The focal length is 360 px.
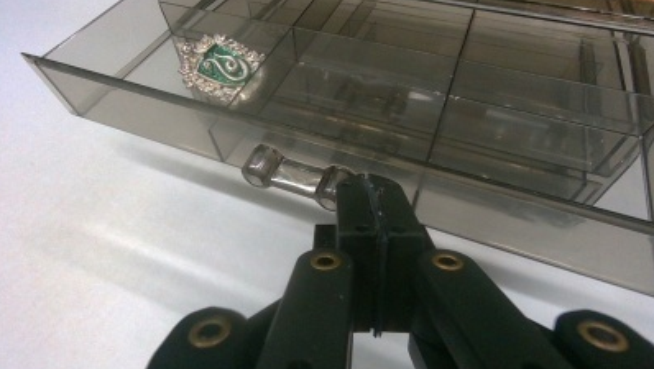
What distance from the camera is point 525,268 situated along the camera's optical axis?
0.580 feet

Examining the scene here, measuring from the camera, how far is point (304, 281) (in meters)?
0.07

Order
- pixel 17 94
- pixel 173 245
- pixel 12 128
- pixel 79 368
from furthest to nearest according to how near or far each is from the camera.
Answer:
pixel 17 94, pixel 12 128, pixel 173 245, pixel 79 368

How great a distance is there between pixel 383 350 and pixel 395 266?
9.4cm

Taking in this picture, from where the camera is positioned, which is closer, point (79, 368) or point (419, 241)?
point (419, 241)

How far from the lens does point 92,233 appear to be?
195 mm

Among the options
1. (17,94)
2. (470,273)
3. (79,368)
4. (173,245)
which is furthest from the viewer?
(17,94)

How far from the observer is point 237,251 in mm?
186

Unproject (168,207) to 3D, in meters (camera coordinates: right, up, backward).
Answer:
(-0.091, -0.013, -0.205)

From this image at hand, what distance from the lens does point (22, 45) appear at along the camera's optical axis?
1.053ft

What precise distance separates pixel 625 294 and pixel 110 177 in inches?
11.23

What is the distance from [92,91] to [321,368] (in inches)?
5.05

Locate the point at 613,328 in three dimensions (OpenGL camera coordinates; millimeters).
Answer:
(46, -23, -56)

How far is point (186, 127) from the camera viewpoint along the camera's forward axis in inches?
4.86

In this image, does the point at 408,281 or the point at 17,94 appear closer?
the point at 408,281

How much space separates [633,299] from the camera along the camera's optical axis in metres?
0.17

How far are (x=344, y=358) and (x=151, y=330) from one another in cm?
14.5

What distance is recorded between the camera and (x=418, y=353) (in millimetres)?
74

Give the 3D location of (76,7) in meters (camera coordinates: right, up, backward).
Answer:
(-0.255, 0.181, -0.364)

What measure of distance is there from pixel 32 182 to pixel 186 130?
163 mm

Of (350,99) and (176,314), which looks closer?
(176,314)

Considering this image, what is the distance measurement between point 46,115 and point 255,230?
0.630ft

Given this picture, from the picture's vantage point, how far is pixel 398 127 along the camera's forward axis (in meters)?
0.19
